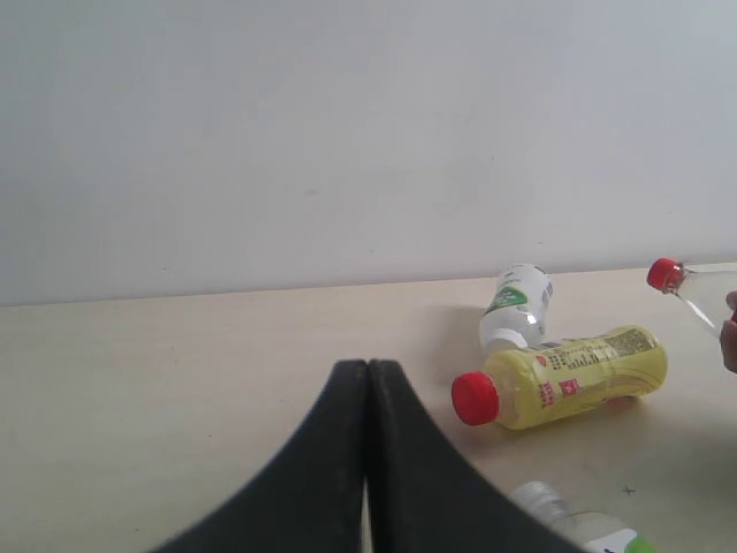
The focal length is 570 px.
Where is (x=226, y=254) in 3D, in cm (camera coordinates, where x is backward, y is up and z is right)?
(-68.3, -0.4, -16.9)

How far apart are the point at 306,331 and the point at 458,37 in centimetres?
37.3

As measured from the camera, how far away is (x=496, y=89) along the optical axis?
0.690 m

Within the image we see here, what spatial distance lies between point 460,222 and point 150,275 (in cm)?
39.4

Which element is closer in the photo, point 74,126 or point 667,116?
point 74,126

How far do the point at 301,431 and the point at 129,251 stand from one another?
0.622 m

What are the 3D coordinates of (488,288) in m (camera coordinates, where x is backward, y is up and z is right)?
(-0.745, -0.049, 0.161)

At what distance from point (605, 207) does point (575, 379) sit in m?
0.421

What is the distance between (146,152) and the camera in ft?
2.008

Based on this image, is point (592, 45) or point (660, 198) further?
point (660, 198)

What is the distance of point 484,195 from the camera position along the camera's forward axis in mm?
747

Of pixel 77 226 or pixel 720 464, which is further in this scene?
pixel 77 226

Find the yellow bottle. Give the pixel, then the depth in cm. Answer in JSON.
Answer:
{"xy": [576, 371], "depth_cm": 46.7}

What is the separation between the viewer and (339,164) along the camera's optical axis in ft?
2.214

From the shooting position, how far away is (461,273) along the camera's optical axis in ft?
2.591

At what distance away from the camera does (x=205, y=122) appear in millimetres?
615

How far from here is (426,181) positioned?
2.348ft

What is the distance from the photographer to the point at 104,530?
36.0 cm
